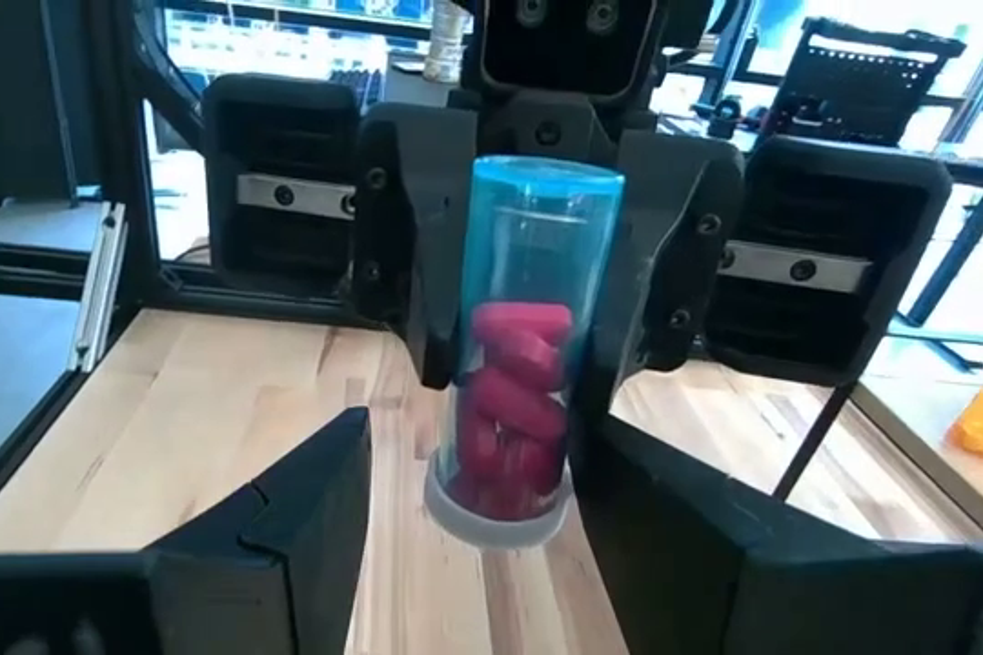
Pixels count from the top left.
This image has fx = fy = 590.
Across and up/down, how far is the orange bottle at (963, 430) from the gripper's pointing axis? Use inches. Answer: 10.5 inches to the right, then 3.9 inches down.
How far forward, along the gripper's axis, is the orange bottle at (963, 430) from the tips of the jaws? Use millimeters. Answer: 167 millimeters.
